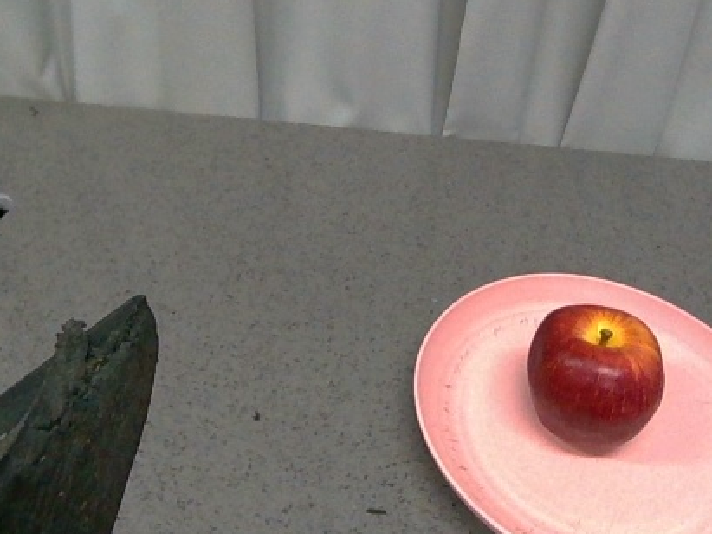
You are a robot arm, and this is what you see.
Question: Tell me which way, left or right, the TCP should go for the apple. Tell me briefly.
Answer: The answer is right.

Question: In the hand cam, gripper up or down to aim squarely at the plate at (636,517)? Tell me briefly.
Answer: Go down to aim at the plate.

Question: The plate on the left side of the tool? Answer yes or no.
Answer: no

